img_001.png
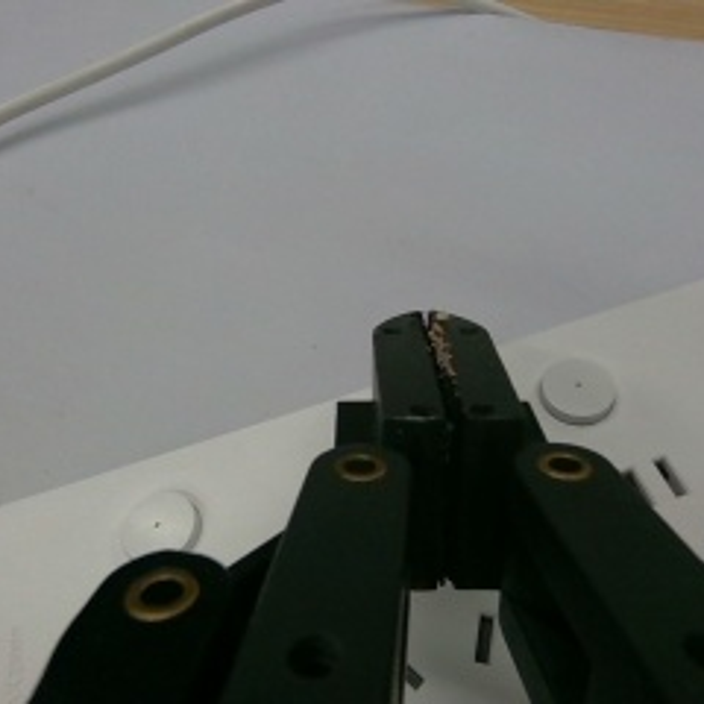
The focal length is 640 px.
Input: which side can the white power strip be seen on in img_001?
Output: right
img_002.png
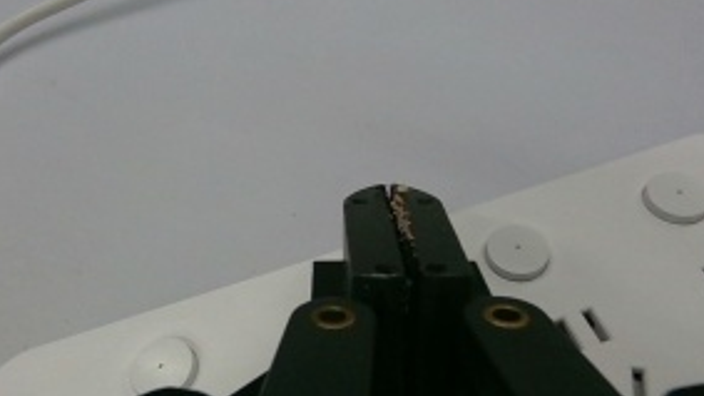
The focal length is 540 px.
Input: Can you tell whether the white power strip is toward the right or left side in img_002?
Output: right
